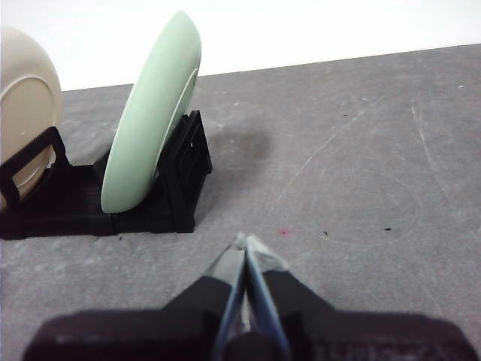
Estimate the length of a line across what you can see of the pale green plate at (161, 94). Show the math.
True size ≈ 17.9 cm
Edge pixels: (107, 212), (193, 24)
Size in the image = √((193 - 107)² + (212 - 24)²) = 207 px
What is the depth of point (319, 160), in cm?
40.2
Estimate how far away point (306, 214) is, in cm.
32.5
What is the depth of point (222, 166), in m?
0.42
